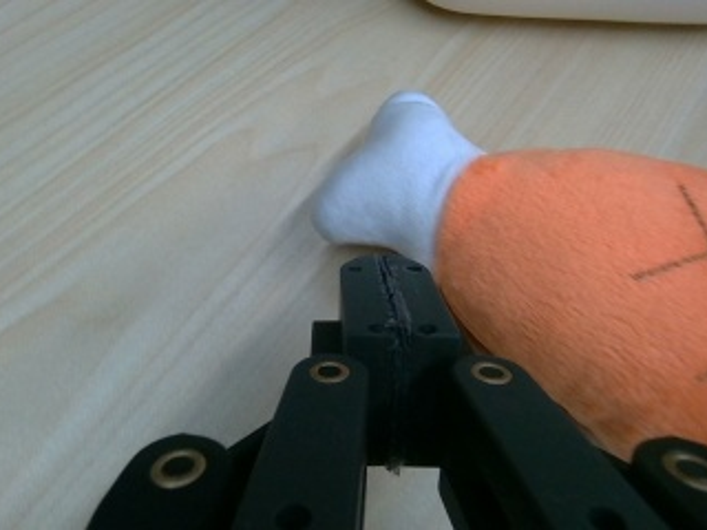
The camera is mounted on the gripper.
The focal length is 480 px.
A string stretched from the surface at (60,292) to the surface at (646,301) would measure 0.15 meters.
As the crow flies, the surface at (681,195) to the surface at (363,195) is 0.07 meters.
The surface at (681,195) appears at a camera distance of 0.10 meters.
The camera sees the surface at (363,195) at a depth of 0.12 meters.
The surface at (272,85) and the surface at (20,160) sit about 0.09 meters from each other.
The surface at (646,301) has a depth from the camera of 0.10 meters.
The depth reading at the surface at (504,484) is 0.06 meters.
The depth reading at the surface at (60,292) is 0.13 meters.
